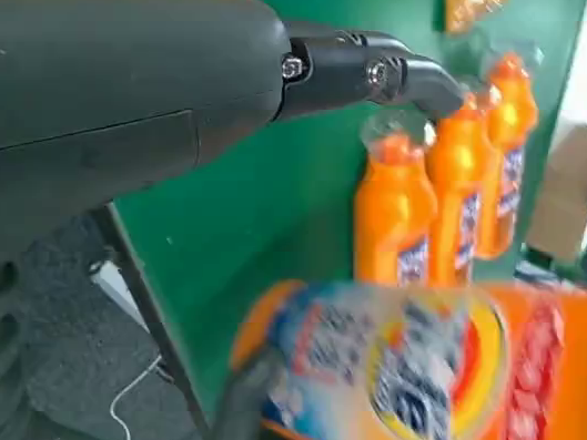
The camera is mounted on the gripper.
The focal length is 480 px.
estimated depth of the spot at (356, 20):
33.8 centimeters
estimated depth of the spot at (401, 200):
37.9 centimeters
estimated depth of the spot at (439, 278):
50.3 centimeters
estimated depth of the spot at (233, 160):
30.6 centimeters
